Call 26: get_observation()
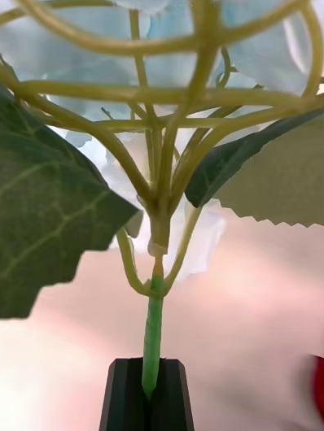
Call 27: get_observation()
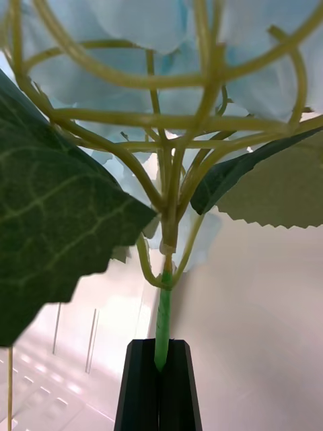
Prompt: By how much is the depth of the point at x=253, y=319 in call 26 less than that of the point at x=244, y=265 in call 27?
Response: 37mm

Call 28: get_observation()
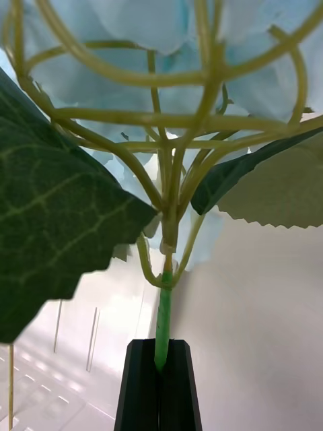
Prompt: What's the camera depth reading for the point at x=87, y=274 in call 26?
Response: 184mm

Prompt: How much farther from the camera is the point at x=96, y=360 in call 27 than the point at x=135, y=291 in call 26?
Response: 95mm

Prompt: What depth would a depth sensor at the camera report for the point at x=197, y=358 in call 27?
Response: 240mm

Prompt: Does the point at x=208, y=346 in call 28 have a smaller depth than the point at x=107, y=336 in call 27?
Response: yes

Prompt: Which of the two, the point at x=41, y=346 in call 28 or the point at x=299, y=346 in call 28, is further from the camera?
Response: the point at x=41, y=346 in call 28

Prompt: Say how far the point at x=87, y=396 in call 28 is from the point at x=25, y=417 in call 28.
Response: 61mm

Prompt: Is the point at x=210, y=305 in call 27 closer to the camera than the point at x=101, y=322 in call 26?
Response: no

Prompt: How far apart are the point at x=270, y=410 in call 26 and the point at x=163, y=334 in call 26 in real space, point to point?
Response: 77mm

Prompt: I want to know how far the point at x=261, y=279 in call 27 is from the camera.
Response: 214mm

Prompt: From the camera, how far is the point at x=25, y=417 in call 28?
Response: 263mm

